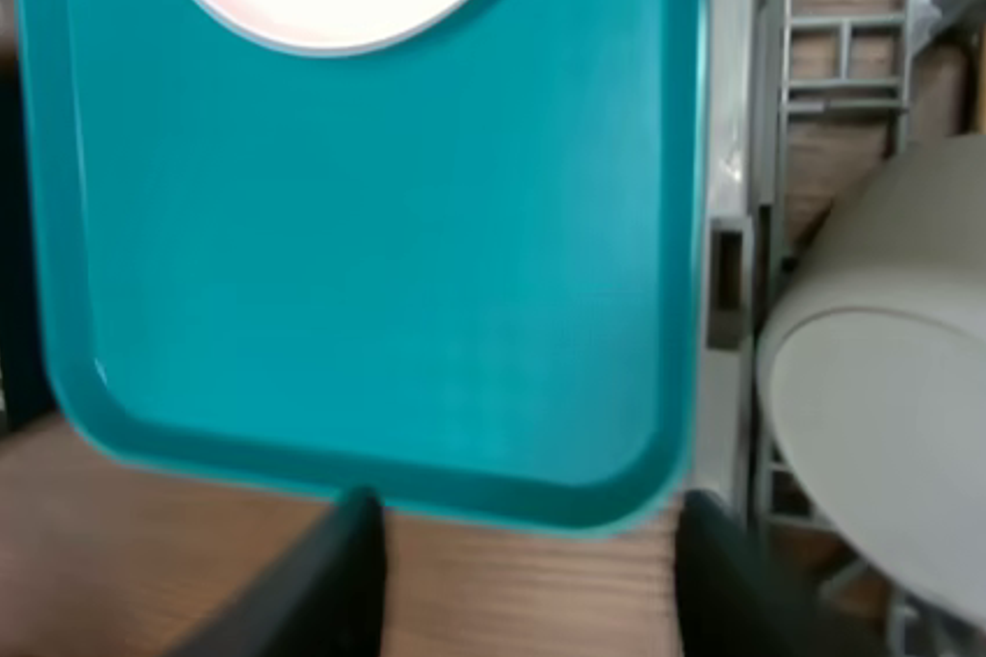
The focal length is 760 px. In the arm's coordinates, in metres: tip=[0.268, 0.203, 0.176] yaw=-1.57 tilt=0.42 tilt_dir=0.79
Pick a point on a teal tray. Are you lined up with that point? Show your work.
Teal tray: pixel (372, 242)
Where the gripper would land: (683, 288)
Error right in the image ≈ -0.126 m
Error up in the image ≈ 0.010 m
Image right, in the arm's axes = (cos(yaw), sin(yaw)) = (cos(-1.57), sin(-1.57)) = (0.001, -1.000)
Image up, in the arm's axes = (-sin(yaw), cos(yaw)) = (1.000, 0.001)
Move = error right · image right + error up · image up = -0.126 · (0.001, -1.000) + 0.010 · (1.000, 0.001) = (0.010, 0.126) m
New position = tip + move = (0.268, 0.203) + (0.010, 0.126) = (0.278, 0.329) m
Length of the move = √(0.010² + 0.126²) = 0.126 m
Lined up (within 0.02 m)? 0.126 ≥ 0.02, so no
